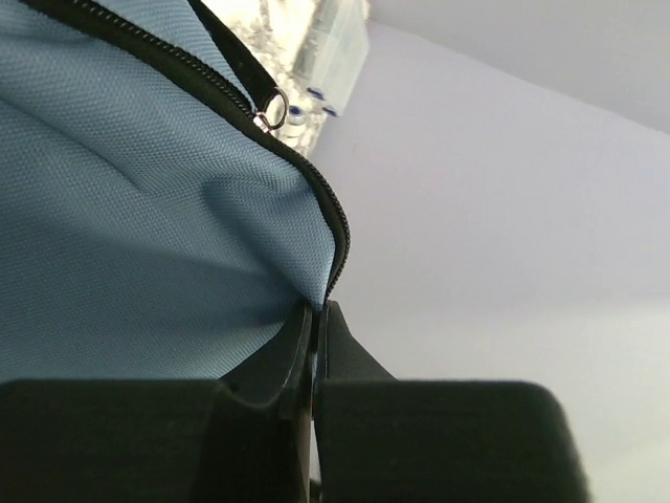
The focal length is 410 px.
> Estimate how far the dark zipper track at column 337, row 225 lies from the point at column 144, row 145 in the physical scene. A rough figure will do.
Roughly 6cm.
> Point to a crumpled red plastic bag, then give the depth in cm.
I can't answer that: there isn't a crumpled red plastic bag in the photo.
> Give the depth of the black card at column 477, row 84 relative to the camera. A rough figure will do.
I don't see any black card in this image.
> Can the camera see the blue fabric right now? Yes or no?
yes
